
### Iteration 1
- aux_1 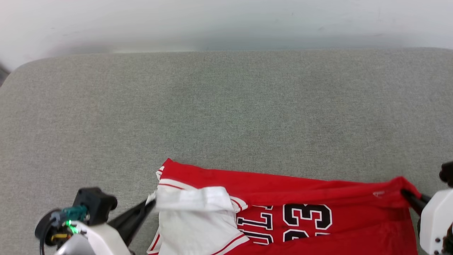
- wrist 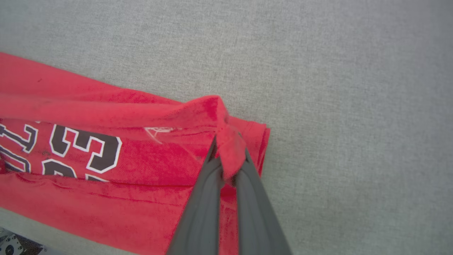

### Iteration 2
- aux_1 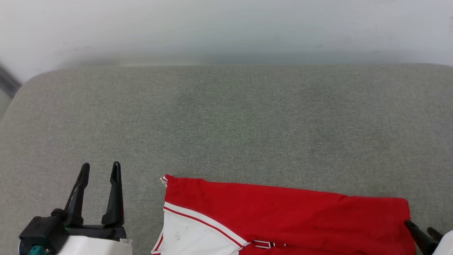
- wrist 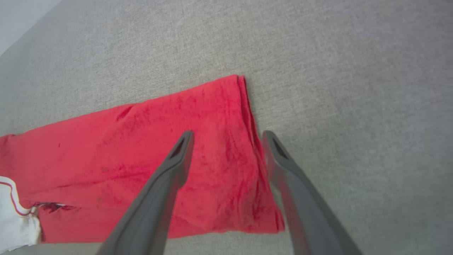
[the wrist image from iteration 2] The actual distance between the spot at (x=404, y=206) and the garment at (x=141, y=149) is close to 21.9 cm.
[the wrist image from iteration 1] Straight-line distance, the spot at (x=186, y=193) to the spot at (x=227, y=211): 4.0 cm.
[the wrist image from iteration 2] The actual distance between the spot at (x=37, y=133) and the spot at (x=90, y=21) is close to 18.1 cm.
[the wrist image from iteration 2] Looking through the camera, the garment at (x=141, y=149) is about 17.0 cm away.
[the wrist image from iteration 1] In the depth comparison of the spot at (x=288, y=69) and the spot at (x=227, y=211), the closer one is the spot at (x=227, y=211).
